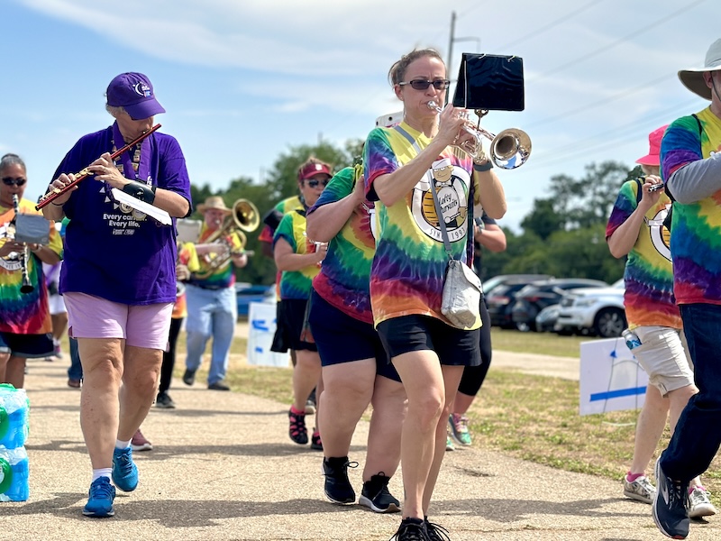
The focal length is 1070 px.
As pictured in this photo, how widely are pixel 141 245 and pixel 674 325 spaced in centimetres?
284

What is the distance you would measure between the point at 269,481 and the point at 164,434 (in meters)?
2.34

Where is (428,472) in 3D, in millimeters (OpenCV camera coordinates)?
(292, 865, 4602)

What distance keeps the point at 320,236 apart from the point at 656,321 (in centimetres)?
186

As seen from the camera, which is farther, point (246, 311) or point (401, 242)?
point (246, 311)

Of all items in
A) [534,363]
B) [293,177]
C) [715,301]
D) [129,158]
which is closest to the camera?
[715,301]

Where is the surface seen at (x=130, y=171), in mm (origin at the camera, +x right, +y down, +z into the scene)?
(-1171, -502, 5449)

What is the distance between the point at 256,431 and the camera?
8844 mm

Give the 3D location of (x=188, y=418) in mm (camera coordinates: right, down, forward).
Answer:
(-1539, 1329, 9602)

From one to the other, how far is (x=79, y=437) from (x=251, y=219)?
518 centimetres

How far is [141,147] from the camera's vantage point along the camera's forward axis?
555cm

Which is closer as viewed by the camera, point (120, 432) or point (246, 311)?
point (120, 432)

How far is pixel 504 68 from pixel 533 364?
13.1 meters

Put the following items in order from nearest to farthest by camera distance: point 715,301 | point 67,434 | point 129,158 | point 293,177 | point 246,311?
point 715,301 < point 129,158 < point 67,434 < point 246,311 < point 293,177

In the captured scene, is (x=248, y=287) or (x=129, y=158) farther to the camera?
(x=248, y=287)

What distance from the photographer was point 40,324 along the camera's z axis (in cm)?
725

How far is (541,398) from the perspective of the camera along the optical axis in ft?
37.3

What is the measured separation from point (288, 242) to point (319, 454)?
63.1 inches

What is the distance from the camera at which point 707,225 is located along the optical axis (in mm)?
4516

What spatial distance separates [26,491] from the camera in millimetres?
5438

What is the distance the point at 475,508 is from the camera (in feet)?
18.1

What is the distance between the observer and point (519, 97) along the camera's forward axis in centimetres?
453

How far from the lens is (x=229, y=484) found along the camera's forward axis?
6148mm
